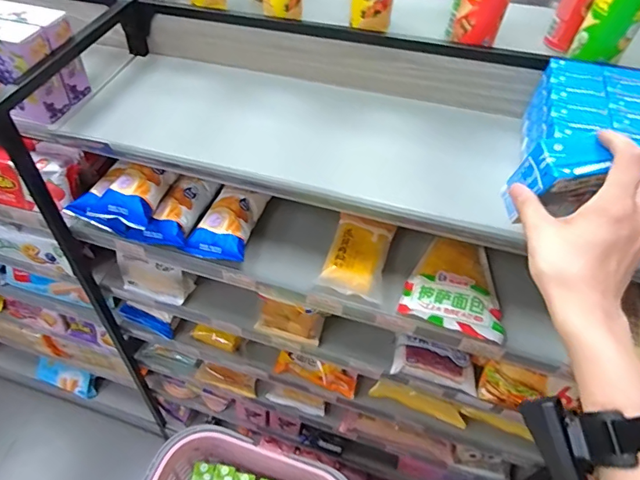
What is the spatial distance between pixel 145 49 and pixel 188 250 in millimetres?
402

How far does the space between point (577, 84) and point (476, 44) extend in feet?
0.54

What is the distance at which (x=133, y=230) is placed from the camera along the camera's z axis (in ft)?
2.40

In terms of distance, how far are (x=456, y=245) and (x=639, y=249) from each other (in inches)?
15.26

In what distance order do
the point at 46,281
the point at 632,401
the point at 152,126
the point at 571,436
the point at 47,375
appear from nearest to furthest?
the point at 632,401
the point at 571,436
the point at 152,126
the point at 46,281
the point at 47,375

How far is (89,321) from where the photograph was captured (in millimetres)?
1105

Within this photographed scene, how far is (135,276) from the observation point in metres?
0.88

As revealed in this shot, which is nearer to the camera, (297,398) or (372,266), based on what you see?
(372,266)

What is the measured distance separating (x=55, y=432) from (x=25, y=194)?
123.1 centimetres

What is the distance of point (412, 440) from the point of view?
43.48 inches

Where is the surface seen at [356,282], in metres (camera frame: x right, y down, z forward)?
(0.049, 0.061, 0.709)

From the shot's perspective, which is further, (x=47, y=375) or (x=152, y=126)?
(x=47, y=375)

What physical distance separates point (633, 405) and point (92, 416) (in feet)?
5.61

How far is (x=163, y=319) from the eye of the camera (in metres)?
0.99

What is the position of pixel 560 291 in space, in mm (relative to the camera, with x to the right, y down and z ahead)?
(189, 39, 402)

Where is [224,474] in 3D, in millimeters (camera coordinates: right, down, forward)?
(-201, 477, 978)

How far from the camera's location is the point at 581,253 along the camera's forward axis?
0.40m

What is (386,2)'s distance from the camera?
71.0 cm

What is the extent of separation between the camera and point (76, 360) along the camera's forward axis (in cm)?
133.4

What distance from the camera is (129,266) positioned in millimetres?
866

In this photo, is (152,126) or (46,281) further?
(46,281)

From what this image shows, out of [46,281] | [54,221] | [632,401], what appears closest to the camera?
[632,401]

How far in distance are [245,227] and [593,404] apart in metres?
0.50
